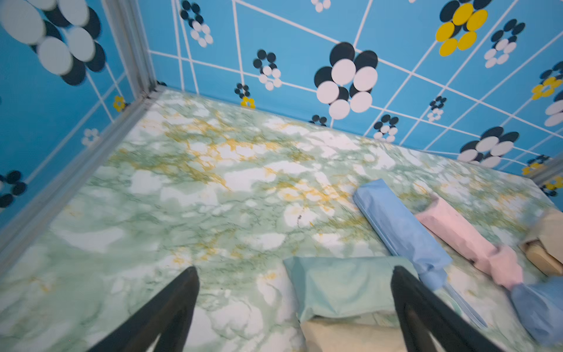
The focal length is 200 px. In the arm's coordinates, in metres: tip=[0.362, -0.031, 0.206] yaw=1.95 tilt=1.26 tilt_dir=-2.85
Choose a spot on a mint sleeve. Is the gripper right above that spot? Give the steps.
Mint sleeve: at (344, 286)
Spot straight below the gripper: (248, 333)
Error right in the image ≈ 0.108 m
Error up in the image ≈ 0.041 m
Image right, in the arm's axes = (cos(yaw), sin(yaw)) = (cos(1.95), sin(1.95)) = (-0.370, 0.929)
Image up, in the arm's axes = (-sin(yaw), cos(yaw)) = (-0.929, -0.370)
Move = error right · image right + error up · image up = 0.108 · (-0.370, 0.929) + 0.041 · (-0.929, -0.370) = (-0.078, 0.085) m
New position = tip + move = (0.362, -0.031) + (-0.078, 0.085) = (0.284, 0.054) m
Length of the move = √((-0.078)² + 0.085²) = 0.115 m
Lined up (within 0.02 m)? 0.115 ≥ 0.02, so no
